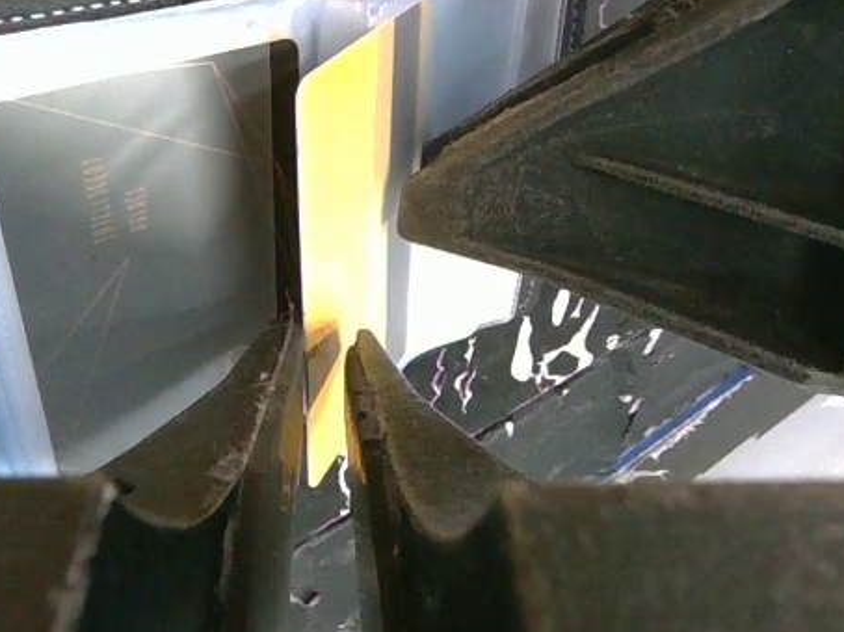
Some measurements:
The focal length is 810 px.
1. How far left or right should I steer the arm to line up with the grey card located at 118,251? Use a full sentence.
Taken left-right from the claw, the grey card located at 118,251 is located 33 millimeters left.
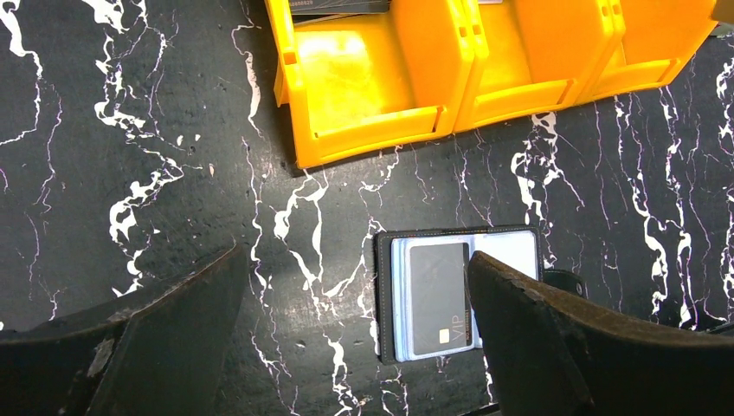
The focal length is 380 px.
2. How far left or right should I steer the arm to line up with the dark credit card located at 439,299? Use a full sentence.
Taken left-right from the claw, the dark credit card located at 439,299 is located 65 millimeters right.
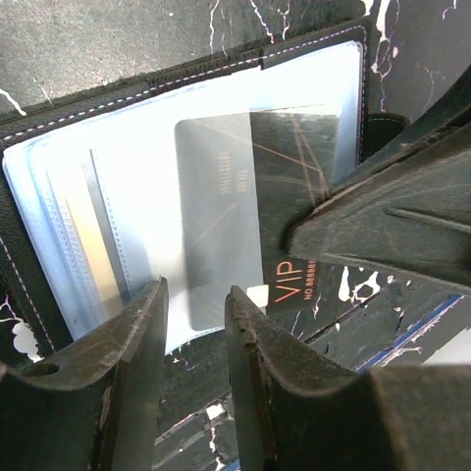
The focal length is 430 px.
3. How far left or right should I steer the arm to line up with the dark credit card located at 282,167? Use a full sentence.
Taken left-right from the claw, the dark credit card located at 282,167 is located 32 millimeters right.
